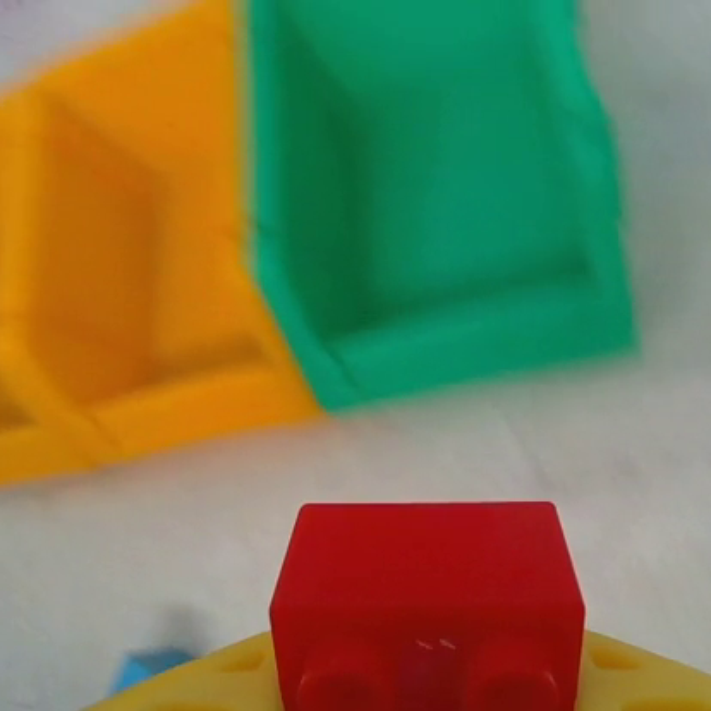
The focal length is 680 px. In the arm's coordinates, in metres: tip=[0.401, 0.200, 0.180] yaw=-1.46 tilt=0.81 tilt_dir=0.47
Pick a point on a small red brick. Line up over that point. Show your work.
Small red brick: at (426, 660)
Spot straight below the gripper: (588, 635)
Offset right in the image ≈ 0.009 m (measured in the arm's xy plane; from this camera angle, the point appears left of the landing spot)
Offset up in the image ≈ 0.003 m
Image right, in the arm's axes = (cos(yaw), sin(yaw)) = (cos(-1.46), sin(-1.46)) = (0.111, -0.994)
Image up, in the arm's axes = (-sin(yaw), cos(yaw)) = (0.994, 0.111)
Move = offset right * image right + offset up * image up = 0.009 * (0.111, -0.994) + 0.003 * (0.994, 0.111) = (0.004, -0.009) m
Target = tip + move = (0.401, 0.200) + (0.004, -0.009) = (0.405, 0.191) m
Distance to move = sqrt(0.004^2 + (-0.009)^2) = 0.010 m
Lined up before moving (within 0.02 m)? 0.010 < 0.02, so yes
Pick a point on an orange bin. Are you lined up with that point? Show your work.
Orange bin: at (134, 292)
Spot straight below the gripper: (588, 635)
Offset right in the image ≈ -0.208 m
Offset up in the image ≈ 0.164 m
Image right, in the arm's axes = (cos(yaw), sin(yaw)) = (cos(-1.46), sin(-1.46)) = (0.111, -0.994)
Image up, in the arm's axes = (-sin(yaw), cos(yaw)) = (0.994, 0.111)
Move = offset right * image right + offset up * image up = -0.208 * (0.111, -0.994) + 0.164 * (0.994, 0.111) = (0.140, 0.225) m
Target = tip + move = (0.401, 0.200) + (0.140, 0.225) = (0.541, 0.425) m
Distance to move = sqrt(0.140^2 + 0.225^2) = 0.265 m
Lined up (within 0.02 m)? 0.265 >= 0.02, so no
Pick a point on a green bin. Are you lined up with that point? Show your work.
Green bin: at (426, 189)
Spot straight below the gripper: (588, 635)
Offset right in the image ≈ -0.056 m
Offset up in the image ≈ 0.192 m
Image right, in the arm's axes = (cos(yaw), sin(yaw)) = (cos(-1.46), sin(-1.46)) = (0.111, -0.994)
Image up, in the arm's axes = (-sin(yaw), cos(yaw)) = (0.994, 0.111)
Move = offset right * image right + offset up * image up = -0.056 * (0.111, -0.994) + 0.192 * (0.994, 0.111) = (0.185, 0.077) m
Target = tip + move = (0.401, 0.200) + (0.185, 0.077) = (0.586, 0.277) m
Distance to move = sqrt(0.185^2 + 0.077^2) = 0.200 m
Lined up (within 0.02 m)? 0.200 >= 0.02, so no
